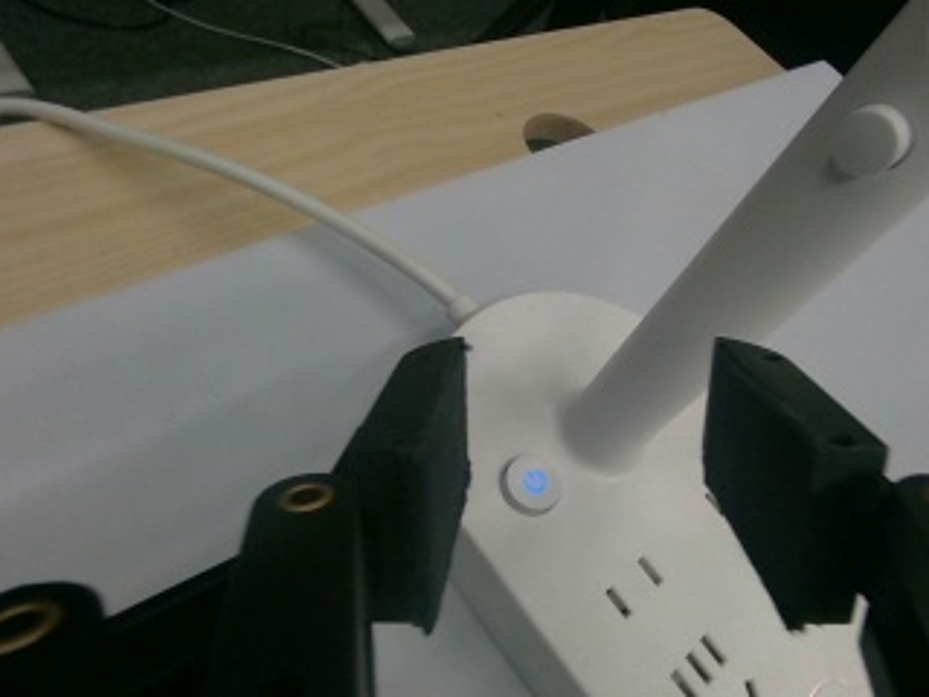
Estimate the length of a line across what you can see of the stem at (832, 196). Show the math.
Physical size ≈ 2.0 cm
Endpoints: (788, 145), (872, 242)
Apparent size = √((872 − 788)² + (242 − 145)²) = 128 px
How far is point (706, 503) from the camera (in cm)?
17.9
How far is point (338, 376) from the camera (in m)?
0.195
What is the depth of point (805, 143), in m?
0.096
